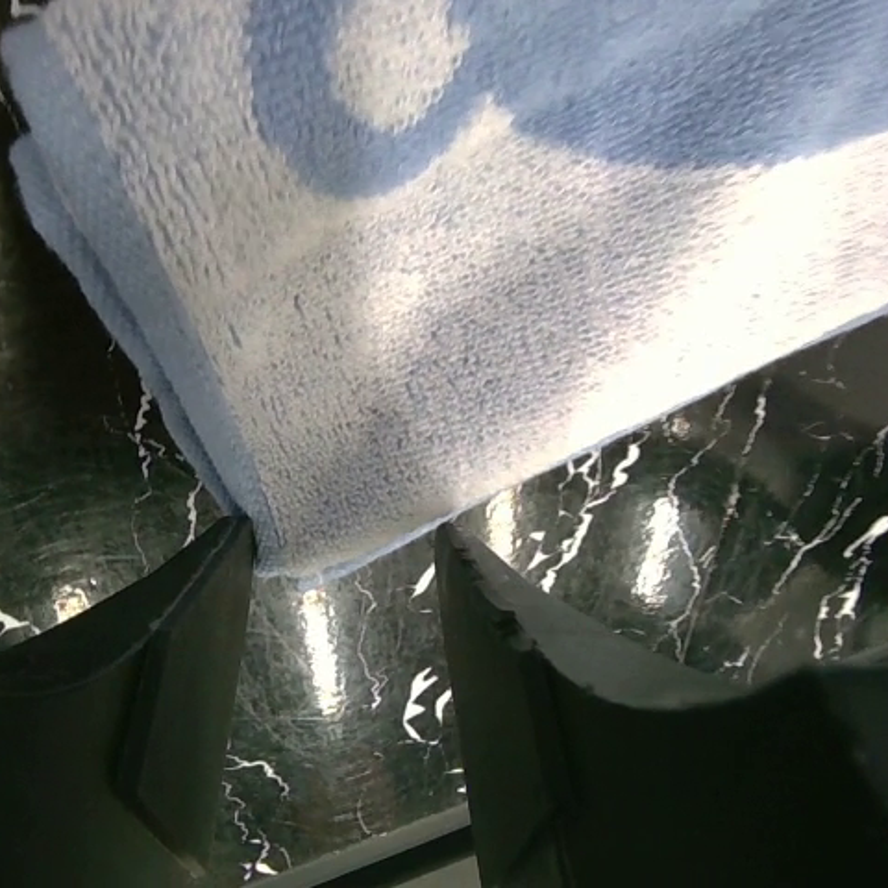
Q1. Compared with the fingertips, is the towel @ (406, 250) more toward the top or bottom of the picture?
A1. top

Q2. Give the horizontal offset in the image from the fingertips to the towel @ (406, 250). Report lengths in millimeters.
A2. right 11

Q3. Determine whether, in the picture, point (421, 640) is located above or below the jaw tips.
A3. below

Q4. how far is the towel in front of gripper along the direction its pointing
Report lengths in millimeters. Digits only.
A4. 21

